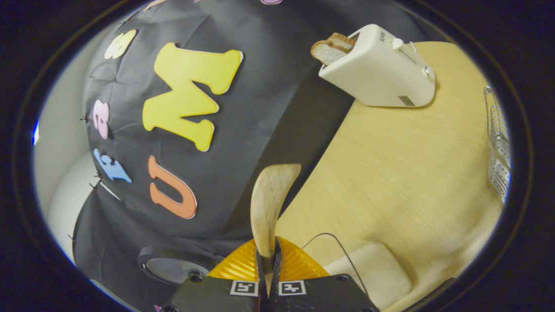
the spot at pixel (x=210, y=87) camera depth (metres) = 0.428
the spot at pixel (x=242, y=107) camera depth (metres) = 0.465
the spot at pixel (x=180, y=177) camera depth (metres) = 0.608
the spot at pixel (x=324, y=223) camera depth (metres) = 0.376
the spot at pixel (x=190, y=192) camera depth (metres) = 0.644
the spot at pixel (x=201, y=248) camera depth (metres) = 0.904
